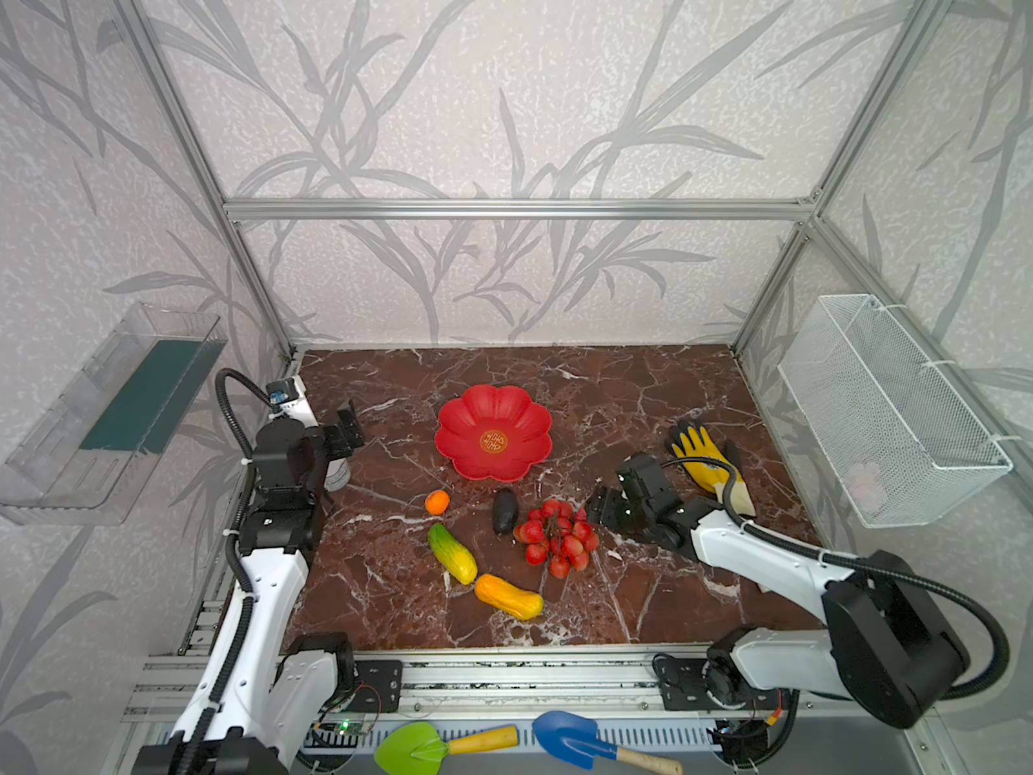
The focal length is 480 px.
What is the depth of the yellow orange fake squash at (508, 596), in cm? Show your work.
Real span ~ 12.4 cm
Opposite edges: (474, 583), (543, 610)
Span in pixels = sqrt((543 - 474)**2 + (610 - 583)**2) = 74 px
Distance from the camera = focal length * real span / span in pixels = 480 * 12.4 / 74 = 80.4 cm
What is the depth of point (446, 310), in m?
1.196
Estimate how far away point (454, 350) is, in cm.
124.2
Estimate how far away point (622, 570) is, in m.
0.879
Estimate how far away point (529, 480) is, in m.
0.995
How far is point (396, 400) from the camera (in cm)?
113.6
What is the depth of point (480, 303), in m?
1.176
